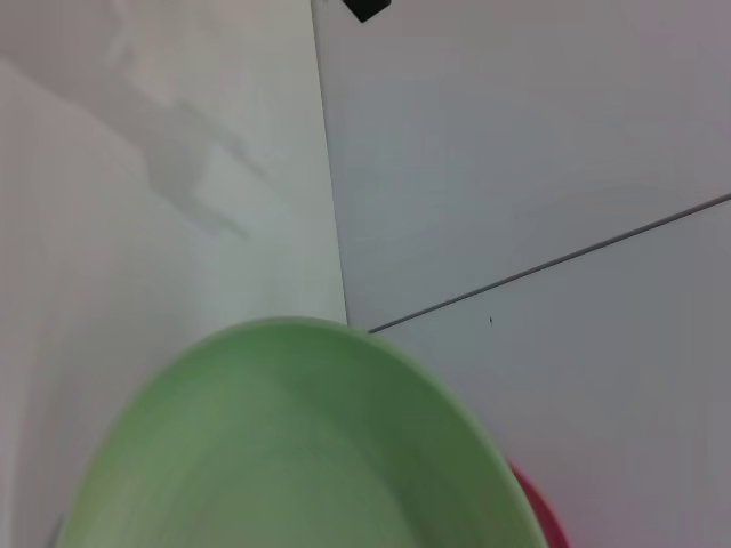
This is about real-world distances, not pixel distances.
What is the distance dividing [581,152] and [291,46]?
1.078 feet

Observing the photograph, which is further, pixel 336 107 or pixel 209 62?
pixel 336 107

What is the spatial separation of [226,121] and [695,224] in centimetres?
35.6

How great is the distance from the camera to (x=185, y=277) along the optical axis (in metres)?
0.475

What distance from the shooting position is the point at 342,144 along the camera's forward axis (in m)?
0.639

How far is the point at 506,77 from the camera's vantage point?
523 mm

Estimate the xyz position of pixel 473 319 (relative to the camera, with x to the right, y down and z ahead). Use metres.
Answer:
(0.072, 0.032, 0.500)

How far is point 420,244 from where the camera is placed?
0.548 meters

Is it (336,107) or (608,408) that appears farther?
(336,107)

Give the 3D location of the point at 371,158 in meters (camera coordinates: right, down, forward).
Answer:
(-0.001, -0.103, 0.608)

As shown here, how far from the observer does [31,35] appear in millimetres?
444

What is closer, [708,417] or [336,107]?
[708,417]

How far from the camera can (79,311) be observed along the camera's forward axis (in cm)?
40.6

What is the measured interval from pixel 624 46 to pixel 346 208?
0.859 ft

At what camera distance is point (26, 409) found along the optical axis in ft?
1.198

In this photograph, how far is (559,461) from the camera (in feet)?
1.431

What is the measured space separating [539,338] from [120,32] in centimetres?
36.8

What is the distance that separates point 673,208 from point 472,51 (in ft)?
0.706

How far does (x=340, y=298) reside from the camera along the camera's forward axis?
597 mm

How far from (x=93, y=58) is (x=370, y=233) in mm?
247

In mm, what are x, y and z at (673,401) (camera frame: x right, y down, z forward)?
(171, 72, 399)

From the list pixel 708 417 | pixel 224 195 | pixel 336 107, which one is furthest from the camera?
pixel 336 107

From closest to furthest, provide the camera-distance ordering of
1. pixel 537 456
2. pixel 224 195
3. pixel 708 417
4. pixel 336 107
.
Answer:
1. pixel 708 417
2. pixel 537 456
3. pixel 224 195
4. pixel 336 107
